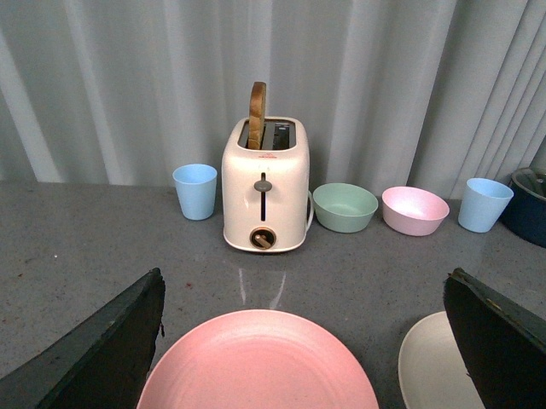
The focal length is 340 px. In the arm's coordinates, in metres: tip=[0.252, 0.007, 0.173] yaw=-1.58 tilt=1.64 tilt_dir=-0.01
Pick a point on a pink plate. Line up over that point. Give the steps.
Pink plate: at (257, 362)
Going straight down, the gripper lands: below the picture
Error right in the picture ≈ -0.019 m
Error up in the picture ≈ 0.194 m
Picture right, in the arm's axes = (cos(yaw), sin(yaw)) = (cos(-1.58), sin(-1.58)) = (-0.009, -1.000)
Picture up, in the arm's axes = (-sin(yaw), cos(yaw)) = (1.000, -0.009)
Move = error right × picture right + error up × picture up = -0.019 × (-0.009, -1.000) + 0.194 × (1.000, -0.009) = (0.194, 0.017) m
New position = tip + move = (0.252, 0.007) + (0.194, 0.017) = (0.446, 0.024) m
Length of the move = √(0.194² + 0.017²) = 0.195 m
Lined up before moving (within 0.02 m)? 0.195 ≥ 0.02, so no
